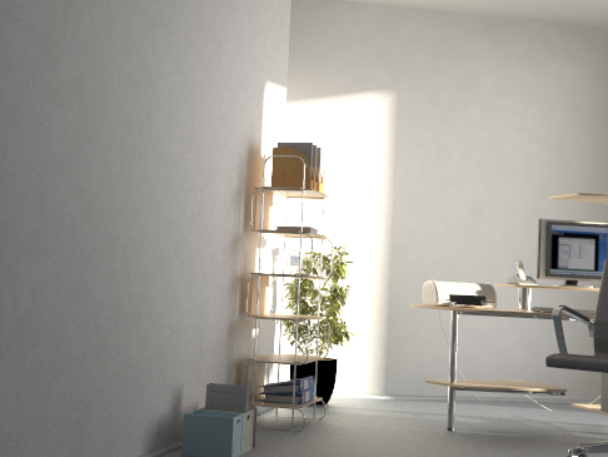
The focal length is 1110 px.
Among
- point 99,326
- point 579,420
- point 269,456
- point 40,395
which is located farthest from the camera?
point 579,420

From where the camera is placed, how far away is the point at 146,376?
505 cm

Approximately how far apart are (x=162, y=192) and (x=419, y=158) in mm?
3741

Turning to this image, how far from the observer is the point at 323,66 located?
329 inches

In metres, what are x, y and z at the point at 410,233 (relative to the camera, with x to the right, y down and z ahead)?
(0.81, 0.04, 8.49)

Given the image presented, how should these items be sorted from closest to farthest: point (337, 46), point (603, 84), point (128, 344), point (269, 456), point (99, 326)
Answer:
point (99, 326) → point (128, 344) → point (269, 456) → point (337, 46) → point (603, 84)

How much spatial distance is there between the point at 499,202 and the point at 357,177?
3.83 feet

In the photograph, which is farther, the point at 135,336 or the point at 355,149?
the point at 355,149

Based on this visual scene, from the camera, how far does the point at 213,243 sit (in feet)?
19.6

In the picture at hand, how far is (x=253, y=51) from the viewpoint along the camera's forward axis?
21.7ft

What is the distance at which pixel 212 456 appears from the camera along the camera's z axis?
5.23 meters

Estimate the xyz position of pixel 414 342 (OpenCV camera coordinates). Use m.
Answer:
(0.84, 0.86, 8.47)

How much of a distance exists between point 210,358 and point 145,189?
1389mm

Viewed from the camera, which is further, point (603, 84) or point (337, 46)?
point (603, 84)

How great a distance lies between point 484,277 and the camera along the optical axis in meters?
8.63

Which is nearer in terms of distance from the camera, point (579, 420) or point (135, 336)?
point (135, 336)

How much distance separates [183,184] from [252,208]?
107 centimetres

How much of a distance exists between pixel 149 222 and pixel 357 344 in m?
3.64

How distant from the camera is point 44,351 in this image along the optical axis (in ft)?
13.1

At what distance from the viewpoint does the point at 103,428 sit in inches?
180

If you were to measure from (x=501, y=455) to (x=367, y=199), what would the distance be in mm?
2998

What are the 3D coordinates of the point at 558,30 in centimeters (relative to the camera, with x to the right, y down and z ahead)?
(202, -157, 886)

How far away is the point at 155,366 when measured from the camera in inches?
203
